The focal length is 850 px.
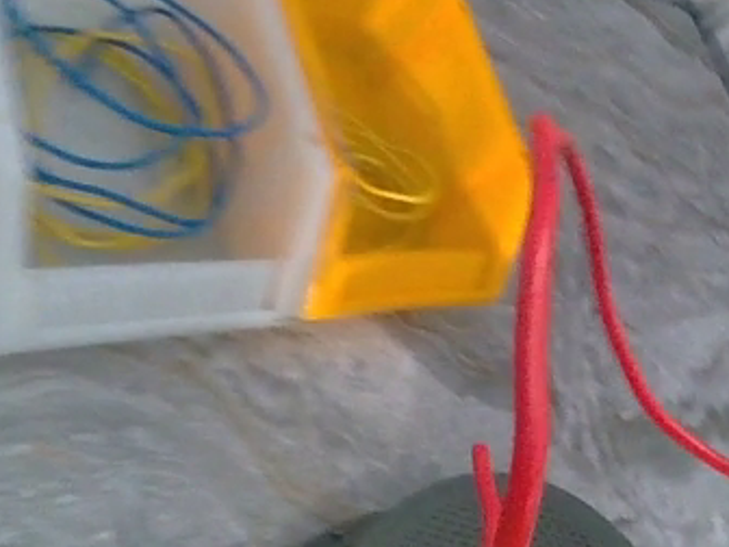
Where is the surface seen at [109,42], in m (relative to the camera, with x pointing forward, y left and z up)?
(0.383, 0.109, 0.099)

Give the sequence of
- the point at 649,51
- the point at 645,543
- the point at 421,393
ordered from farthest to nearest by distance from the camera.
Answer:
the point at 649,51, the point at 645,543, the point at 421,393

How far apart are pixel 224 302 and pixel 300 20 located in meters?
0.123

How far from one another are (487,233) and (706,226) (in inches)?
12.04

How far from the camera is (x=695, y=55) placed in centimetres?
78.2

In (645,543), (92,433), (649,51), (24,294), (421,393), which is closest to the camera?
(24,294)

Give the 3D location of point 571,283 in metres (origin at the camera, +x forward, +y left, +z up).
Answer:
(0.521, -0.130, -0.006)

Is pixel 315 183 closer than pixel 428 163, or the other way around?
pixel 315 183

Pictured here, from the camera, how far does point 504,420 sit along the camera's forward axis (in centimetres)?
43.9

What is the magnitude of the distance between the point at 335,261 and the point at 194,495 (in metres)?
0.106

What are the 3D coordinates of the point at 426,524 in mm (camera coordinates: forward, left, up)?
(302, -22, -90)

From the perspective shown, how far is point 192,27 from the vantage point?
388 mm

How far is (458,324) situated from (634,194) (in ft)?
0.763

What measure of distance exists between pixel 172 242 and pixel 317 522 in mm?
129

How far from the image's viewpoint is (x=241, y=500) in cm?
34.3

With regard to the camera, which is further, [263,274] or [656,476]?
[656,476]

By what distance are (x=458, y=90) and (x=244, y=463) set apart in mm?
216

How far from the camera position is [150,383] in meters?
0.345

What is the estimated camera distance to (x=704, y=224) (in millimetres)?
648

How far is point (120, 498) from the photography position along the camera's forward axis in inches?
12.54

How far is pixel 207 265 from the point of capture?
0.328m

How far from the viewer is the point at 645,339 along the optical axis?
21.21 inches

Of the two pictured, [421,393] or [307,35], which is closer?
[307,35]
